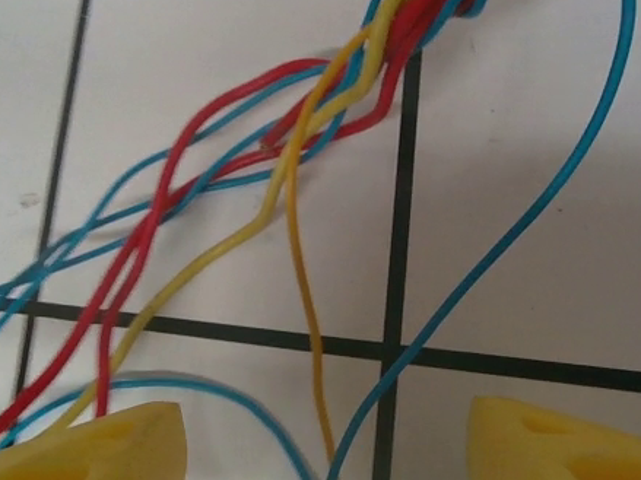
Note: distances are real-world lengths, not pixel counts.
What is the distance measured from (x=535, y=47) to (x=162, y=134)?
0.094 meters

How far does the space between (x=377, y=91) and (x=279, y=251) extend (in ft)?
0.145

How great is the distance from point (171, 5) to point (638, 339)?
14.1 cm

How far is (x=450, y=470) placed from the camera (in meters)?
0.119

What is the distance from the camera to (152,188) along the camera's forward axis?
0.151 metres

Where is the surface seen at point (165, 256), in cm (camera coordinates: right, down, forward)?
(-3.9, 0.4, 14.7)

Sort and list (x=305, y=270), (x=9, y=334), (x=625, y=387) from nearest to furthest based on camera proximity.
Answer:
1. (x=625, y=387)
2. (x=305, y=270)
3. (x=9, y=334)

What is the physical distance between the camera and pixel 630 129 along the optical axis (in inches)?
4.61

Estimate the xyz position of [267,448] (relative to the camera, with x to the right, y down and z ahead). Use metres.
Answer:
(-0.012, 0.047, 0.131)

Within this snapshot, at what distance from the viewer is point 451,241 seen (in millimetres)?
125

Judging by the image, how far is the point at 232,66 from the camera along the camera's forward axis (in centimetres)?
14.8

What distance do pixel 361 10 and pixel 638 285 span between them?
8.7cm

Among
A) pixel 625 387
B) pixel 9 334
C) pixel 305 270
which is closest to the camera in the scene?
pixel 625 387

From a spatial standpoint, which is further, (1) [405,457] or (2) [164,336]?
(2) [164,336]

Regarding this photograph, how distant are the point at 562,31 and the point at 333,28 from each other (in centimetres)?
5.3

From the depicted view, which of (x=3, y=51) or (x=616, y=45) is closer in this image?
(x=616, y=45)

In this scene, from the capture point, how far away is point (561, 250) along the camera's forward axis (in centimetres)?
11.8

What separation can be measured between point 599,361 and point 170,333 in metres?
0.096

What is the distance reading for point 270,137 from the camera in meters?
0.141

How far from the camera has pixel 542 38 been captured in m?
0.125

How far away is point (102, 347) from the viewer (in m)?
0.144

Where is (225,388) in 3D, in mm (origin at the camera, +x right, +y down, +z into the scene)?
(-22, 35, 137)

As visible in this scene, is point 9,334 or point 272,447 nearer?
point 272,447
